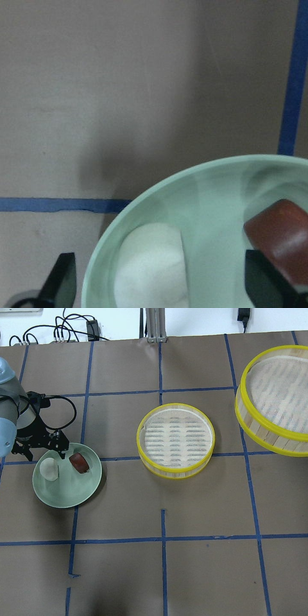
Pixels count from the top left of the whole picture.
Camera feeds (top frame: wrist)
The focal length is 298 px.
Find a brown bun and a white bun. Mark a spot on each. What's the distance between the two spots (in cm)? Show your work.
Brown bun: at (290, 240), depth ≈ 16.1 cm
White bun: at (149, 269), depth ≈ 15.7 cm
Difference across the image ≈ 7.8 cm
Depth difference = 16.1 - 15.7 = 0.4 cm
Total distance = √(difference across the image² + depth difference²) = √(7.8² + 0.4²) = 7.8 cm
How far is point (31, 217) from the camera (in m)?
0.196
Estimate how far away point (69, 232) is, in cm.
19.8
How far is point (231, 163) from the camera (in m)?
0.155
